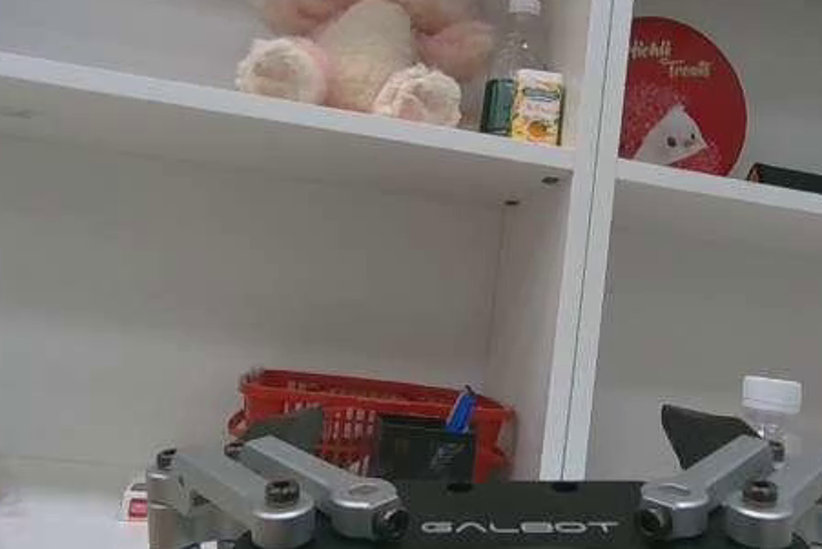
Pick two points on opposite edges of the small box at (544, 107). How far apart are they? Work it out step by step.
Physical size ≈ 4.5 cm
Edge pixels: (513, 105), (562, 109)
Size in the image = √((562 - 513)² + (109 - 105)²) = 49 px
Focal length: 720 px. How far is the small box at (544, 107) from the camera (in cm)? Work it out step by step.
Depth = focal length · physical size / size in the image = 720 · 4.5 / 49 = 66.1 cm
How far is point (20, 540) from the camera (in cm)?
49.9
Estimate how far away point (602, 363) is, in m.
0.844
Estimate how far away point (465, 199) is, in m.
0.789
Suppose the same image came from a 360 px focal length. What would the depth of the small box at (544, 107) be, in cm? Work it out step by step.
Depth = focal length · physical size / size in the image = 360 · 4.5 / 49 = 33.1 cm
